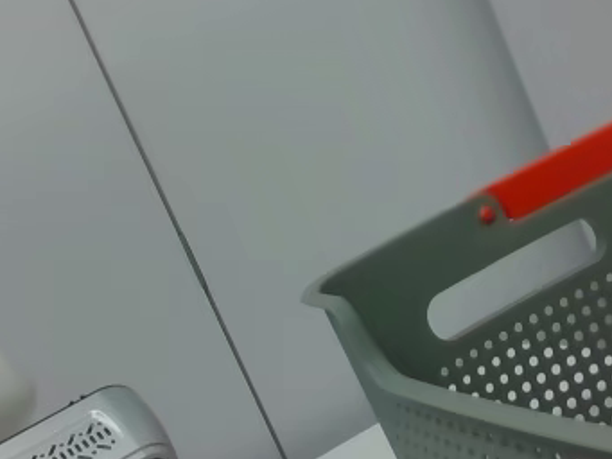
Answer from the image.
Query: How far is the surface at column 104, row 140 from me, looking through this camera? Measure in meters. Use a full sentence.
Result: The surface at column 104, row 140 sits 0.850m from the camera.
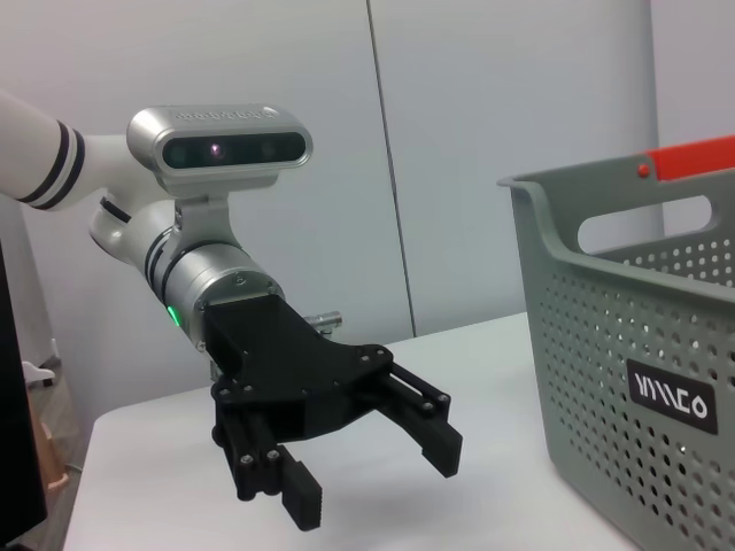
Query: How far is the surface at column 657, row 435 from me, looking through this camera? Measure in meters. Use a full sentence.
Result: The surface at column 657, row 435 sits 0.319m from the camera.
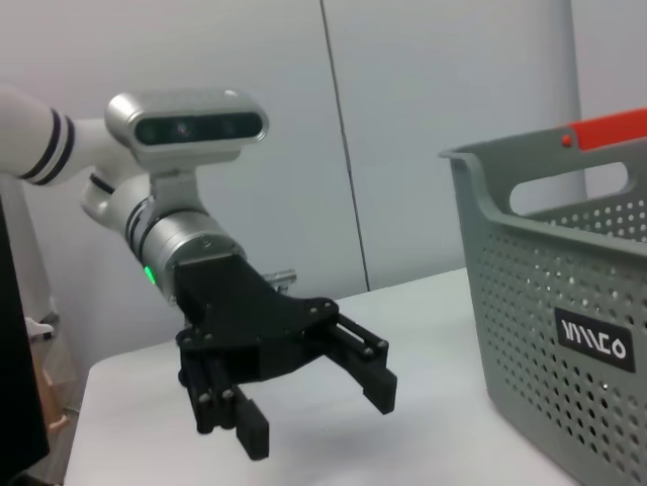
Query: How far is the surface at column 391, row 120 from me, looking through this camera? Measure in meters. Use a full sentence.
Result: The surface at column 391, row 120 sits 0.794m from the camera.
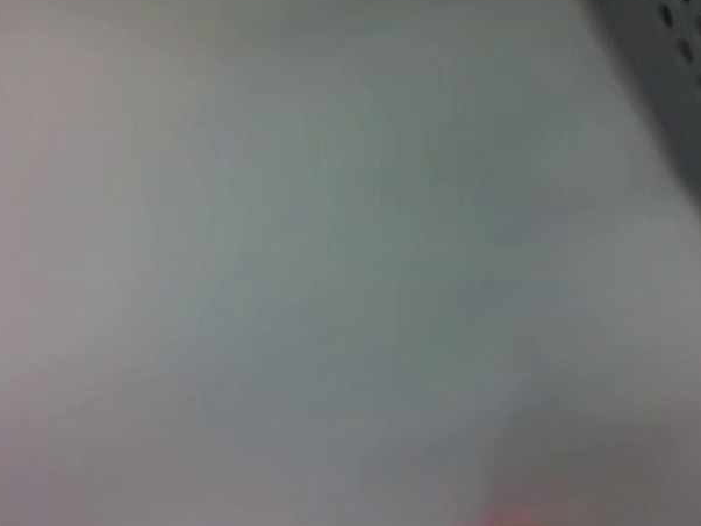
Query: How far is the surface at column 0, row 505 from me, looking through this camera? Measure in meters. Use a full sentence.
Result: The surface at column 0, row 505 sits 0.195m from the camera.
